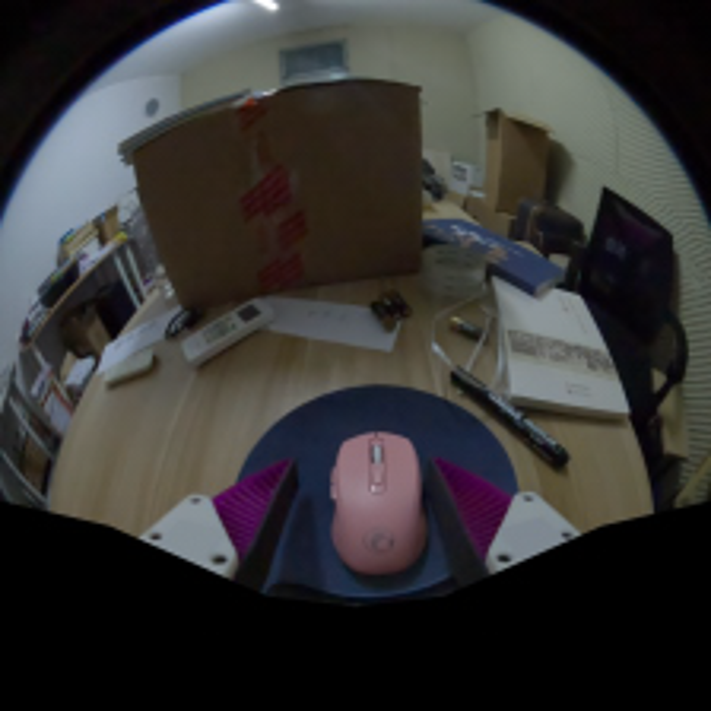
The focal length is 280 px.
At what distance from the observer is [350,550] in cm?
13.7

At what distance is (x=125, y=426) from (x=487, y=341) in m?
0.464

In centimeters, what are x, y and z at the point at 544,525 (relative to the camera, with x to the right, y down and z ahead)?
(6.8, 6.2, 6.7)

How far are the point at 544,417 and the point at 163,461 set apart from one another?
0.387 m

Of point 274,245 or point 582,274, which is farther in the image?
point 582,274

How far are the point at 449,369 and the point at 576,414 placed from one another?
154 millimetres

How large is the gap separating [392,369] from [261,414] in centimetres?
14.0

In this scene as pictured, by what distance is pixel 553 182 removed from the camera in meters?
1.315

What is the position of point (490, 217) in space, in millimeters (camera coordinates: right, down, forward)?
(1002, -1025, 1711)

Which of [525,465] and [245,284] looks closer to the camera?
[525,465]

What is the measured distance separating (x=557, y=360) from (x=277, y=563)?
335 millimetres

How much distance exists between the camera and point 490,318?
0.329m

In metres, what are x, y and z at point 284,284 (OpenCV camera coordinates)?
(-0.111, -0.109, 0.411)

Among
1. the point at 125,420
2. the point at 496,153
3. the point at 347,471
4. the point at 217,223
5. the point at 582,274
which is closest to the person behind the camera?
the point at 347,471

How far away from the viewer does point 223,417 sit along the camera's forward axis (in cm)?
25.7

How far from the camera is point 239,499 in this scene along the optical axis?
4.17 inches

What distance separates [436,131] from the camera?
243.9cm

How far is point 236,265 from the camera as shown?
374 millimetres

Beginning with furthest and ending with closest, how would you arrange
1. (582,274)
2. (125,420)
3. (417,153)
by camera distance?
(582,274) > (417,153) > (125,420)

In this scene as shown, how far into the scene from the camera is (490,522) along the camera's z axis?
3.29 inches

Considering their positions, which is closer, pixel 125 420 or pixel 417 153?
pixel 125 420

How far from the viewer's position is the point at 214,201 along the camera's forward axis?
298 millimetres

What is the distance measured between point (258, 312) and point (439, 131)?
140.84 inches
